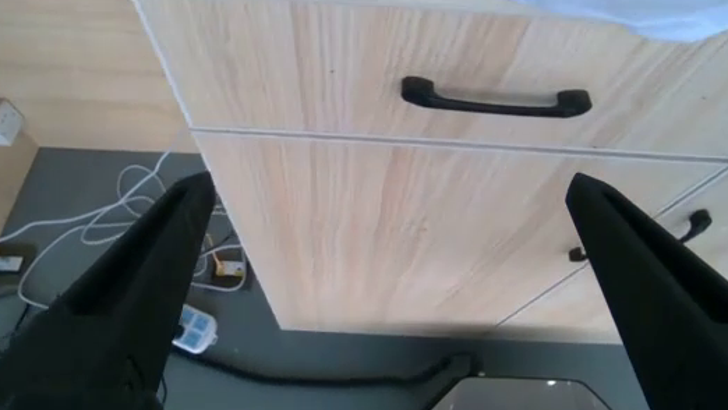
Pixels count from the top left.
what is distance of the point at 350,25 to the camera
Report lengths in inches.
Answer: 9.9in
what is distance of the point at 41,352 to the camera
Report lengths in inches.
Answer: 2.8in
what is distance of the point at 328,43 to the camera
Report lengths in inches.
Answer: 10.3in
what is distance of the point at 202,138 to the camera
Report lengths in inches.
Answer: 13.6in
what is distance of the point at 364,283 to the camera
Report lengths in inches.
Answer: 25.1in
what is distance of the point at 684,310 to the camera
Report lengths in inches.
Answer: 3.3in
